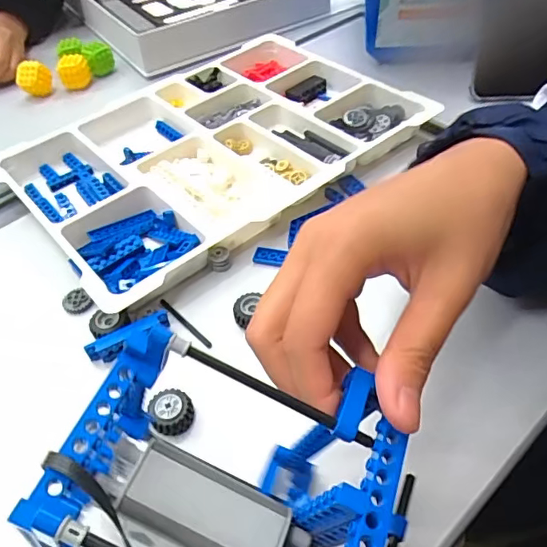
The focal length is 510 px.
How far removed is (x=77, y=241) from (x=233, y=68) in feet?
0.97

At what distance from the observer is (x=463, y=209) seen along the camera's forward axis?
0.667 feet

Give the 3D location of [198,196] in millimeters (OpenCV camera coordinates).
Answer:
(-69, -70, 465)

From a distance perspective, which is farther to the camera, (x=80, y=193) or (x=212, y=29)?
(x=212, y=29)

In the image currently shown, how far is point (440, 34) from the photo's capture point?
1.919 feet

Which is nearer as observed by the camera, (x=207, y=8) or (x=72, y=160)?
(x=72, y=160)

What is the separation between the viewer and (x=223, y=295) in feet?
1.33

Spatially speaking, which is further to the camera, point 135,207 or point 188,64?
point 188,64

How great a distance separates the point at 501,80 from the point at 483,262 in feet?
1.61

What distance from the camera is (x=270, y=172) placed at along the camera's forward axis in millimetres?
468

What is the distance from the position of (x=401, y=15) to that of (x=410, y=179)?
42.6cm

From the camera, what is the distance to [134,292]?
14.57 inches

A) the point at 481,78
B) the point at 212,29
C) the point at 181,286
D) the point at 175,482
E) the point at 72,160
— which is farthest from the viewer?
the point at 212,29

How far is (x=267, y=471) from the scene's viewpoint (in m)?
0.29

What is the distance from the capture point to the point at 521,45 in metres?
0.59

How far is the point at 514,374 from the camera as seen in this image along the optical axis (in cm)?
33.2

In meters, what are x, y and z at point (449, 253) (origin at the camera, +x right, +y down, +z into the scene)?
(0.067, -0.007, 0.196)

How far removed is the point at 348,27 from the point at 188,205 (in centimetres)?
44.2

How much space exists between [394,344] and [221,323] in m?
0.21

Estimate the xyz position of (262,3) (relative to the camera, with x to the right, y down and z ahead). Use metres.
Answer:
(-0.015, -0.351, 0.681)

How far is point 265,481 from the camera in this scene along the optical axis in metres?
0.29

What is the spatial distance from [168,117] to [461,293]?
443 millimetres

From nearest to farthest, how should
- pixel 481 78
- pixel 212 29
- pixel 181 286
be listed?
pixel 181 286 < pixel 481 78 < pixel 212 29
